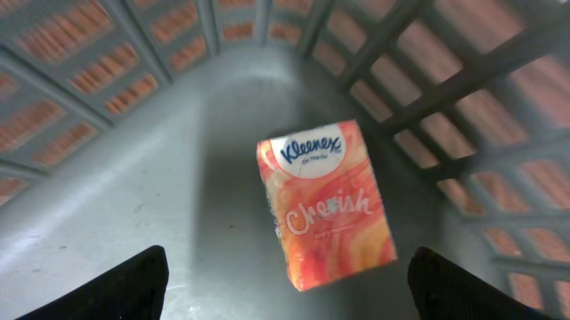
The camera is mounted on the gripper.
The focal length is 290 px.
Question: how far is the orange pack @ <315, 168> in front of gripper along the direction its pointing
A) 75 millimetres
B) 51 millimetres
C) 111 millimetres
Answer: B

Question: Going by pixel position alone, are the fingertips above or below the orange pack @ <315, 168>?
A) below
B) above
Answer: A

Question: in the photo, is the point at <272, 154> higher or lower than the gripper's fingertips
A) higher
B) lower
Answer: A

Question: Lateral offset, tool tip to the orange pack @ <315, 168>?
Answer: 14 millimetres to the right

